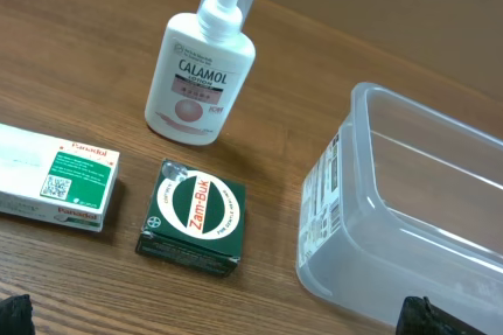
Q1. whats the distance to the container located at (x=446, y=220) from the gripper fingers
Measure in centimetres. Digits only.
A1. 31.7

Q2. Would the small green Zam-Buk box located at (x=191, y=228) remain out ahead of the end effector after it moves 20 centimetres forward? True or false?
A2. false

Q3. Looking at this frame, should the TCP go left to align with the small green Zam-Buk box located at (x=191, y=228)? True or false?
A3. true

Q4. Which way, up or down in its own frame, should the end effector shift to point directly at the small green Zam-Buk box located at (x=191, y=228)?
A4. down

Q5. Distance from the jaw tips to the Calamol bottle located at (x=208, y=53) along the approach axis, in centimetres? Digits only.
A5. 18.5

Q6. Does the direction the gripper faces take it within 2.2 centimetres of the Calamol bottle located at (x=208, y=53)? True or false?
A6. false

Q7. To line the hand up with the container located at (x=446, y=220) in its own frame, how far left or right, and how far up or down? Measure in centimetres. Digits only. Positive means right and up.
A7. (20.5, -10.7)

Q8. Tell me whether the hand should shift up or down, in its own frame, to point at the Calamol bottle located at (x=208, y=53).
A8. up

